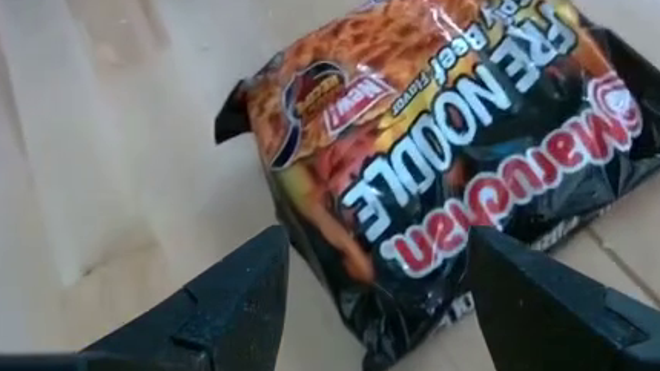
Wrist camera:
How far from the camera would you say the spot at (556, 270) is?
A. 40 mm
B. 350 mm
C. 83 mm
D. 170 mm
C
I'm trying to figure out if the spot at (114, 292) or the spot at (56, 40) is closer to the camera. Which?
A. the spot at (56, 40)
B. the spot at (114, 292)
B
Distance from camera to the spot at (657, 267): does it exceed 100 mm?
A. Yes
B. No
A
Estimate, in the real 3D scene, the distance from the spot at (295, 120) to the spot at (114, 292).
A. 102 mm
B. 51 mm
A
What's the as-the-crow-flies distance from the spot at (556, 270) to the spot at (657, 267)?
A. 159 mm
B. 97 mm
B
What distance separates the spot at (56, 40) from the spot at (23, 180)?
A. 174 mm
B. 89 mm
B
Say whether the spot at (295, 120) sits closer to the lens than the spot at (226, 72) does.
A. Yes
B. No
A
